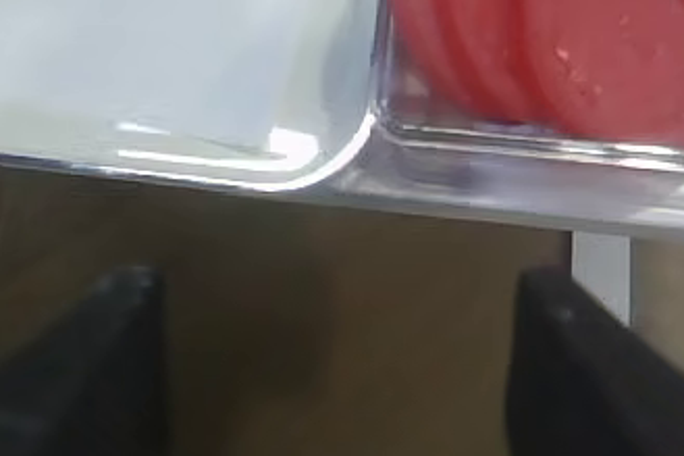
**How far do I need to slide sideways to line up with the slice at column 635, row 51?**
About 85 mm right.

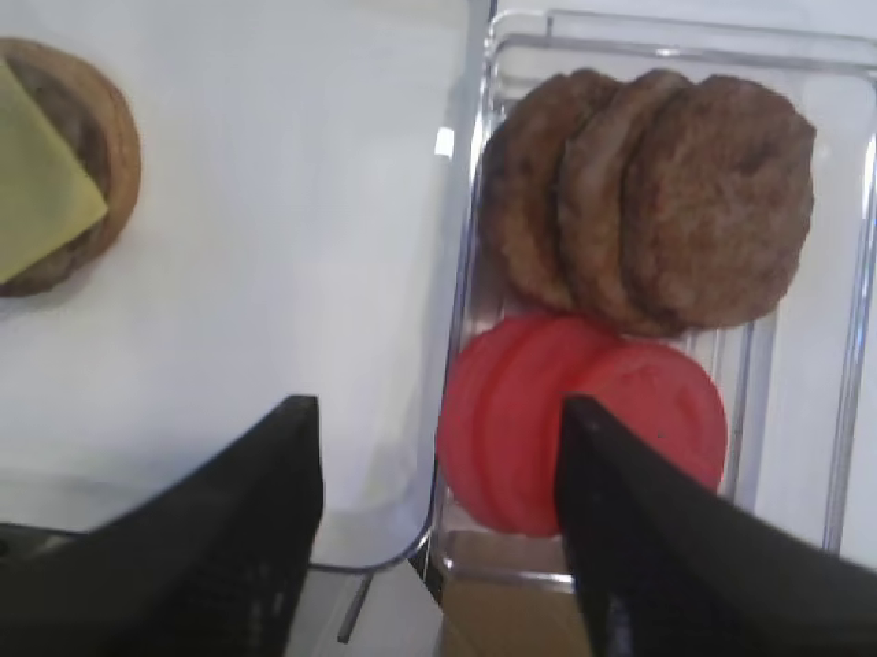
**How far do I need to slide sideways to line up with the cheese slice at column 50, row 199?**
About 137 mm left.

